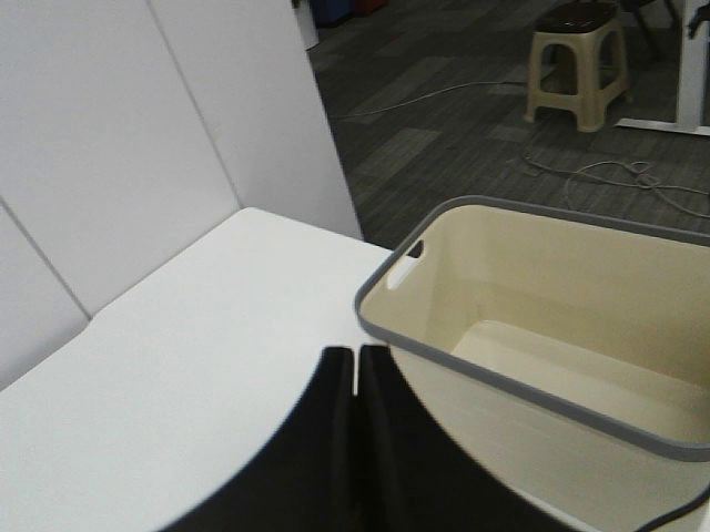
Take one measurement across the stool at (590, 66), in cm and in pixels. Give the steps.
Actual span ≈ 45.6 cm
Edge pixels: (530, 61), (627, 70)
Apparent span = √((627 - 530)² + (70 - 61)²) = 97 px
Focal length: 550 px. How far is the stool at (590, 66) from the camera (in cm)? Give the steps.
Depth = focal length × actual span / apparent span = 550 × 45.6 / 97 = 258.6 cm
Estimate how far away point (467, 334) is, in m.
0.795
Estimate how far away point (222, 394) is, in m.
0.823
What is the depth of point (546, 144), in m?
2.600
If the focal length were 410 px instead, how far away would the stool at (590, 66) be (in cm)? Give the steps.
Depth = focal length × actual span / apparent span = 410 × 45.6 / 97 = 192.7 cm
